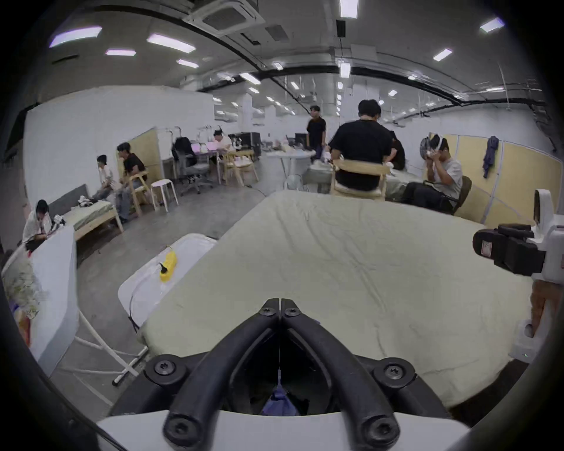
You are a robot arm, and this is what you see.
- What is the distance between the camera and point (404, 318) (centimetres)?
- 31.3 centimetres
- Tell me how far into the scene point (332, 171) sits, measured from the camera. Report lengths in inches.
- 58.6 inches
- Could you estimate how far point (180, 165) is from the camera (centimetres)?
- 255.5 centimetres
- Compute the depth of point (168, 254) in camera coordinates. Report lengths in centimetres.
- 74.3 centimetres
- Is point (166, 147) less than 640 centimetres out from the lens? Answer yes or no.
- yes
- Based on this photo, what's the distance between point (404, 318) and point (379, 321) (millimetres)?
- 80 millimetres
